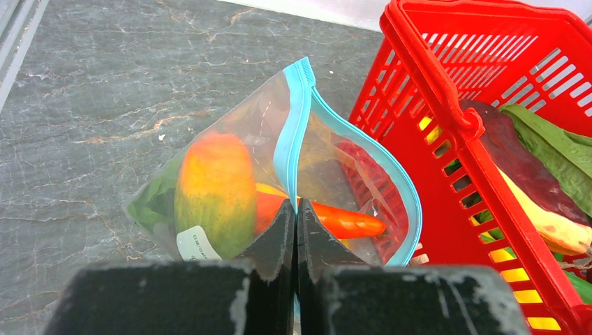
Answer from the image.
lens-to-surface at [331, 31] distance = 63.1cm
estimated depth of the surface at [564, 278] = 18.9cm
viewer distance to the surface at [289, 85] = 15.2cm
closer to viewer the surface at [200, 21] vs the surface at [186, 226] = The surface at [186, 226]
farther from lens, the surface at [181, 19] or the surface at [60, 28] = The surface at [181, 19]
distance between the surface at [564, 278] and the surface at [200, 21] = 59.1cm
